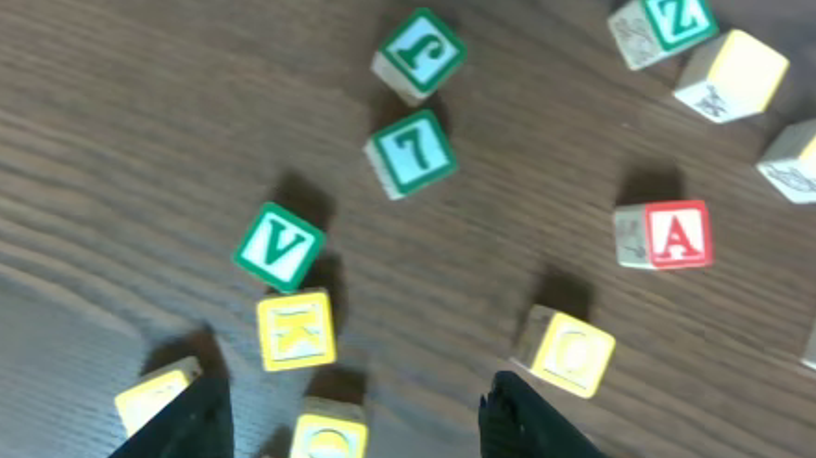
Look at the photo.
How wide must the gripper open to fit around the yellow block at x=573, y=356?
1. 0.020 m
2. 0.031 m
2
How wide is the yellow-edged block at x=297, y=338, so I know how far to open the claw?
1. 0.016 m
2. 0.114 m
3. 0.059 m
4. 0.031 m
4
